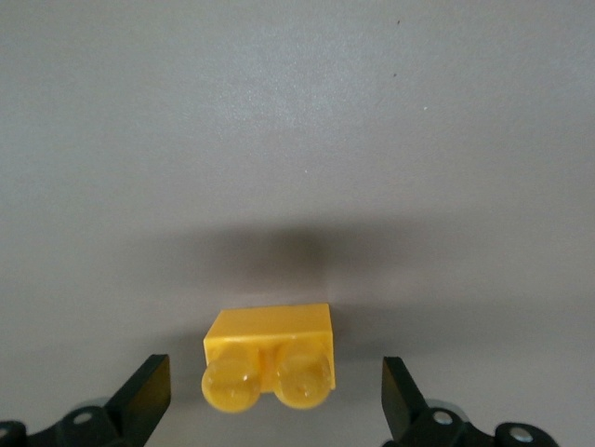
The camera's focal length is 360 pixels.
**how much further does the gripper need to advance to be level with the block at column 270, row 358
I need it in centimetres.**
0.5 centimeters.

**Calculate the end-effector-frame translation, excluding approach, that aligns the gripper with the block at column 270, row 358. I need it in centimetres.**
Left 0.4 centimeters, then up 0.0 centimeters.

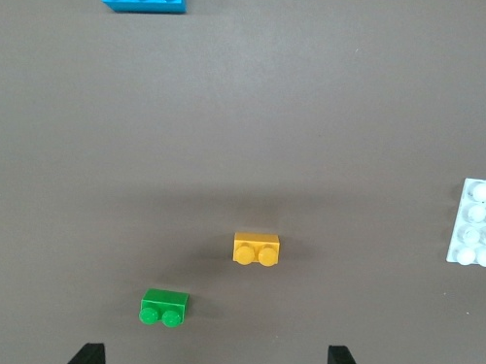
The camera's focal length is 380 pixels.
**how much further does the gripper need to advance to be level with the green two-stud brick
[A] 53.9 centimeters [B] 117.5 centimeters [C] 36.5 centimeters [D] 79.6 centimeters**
C

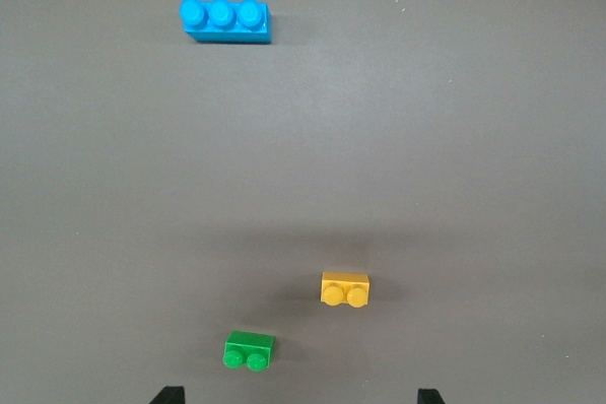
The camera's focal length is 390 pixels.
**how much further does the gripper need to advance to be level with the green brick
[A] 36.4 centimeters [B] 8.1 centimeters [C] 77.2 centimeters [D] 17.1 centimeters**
A

